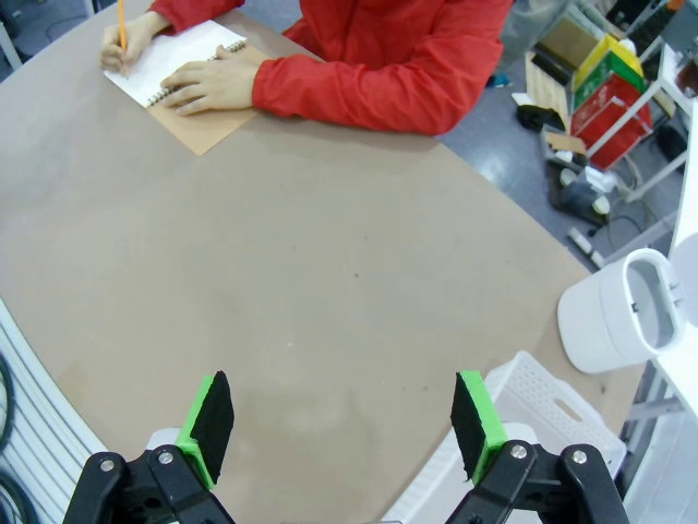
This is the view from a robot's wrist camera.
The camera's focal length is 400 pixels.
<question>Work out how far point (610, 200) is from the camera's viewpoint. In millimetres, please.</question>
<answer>1823 millimetres.</answer>
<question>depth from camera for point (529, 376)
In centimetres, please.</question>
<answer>39.5 centimetres.</answer>
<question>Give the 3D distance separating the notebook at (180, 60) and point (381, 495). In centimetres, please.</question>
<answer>67.7 centimetres.</answer>
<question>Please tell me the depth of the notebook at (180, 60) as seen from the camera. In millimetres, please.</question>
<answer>539 millimetres.</answer>
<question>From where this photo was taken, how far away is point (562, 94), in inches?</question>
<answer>81.0 inches.</answer>
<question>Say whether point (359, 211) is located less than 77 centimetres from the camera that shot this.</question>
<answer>Yes.</answer>
